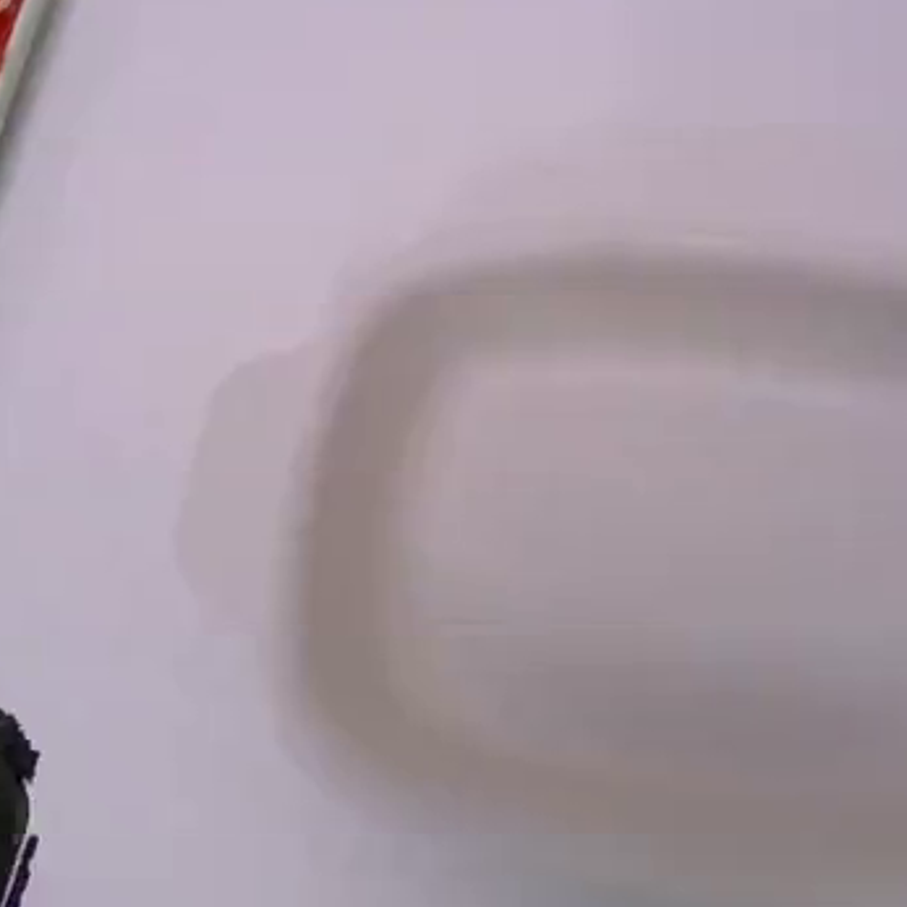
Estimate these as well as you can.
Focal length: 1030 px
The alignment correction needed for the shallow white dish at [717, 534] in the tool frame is 5 cm to the right and 8 cm down.
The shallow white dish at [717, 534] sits 18 cm from the gripper's fingertips.
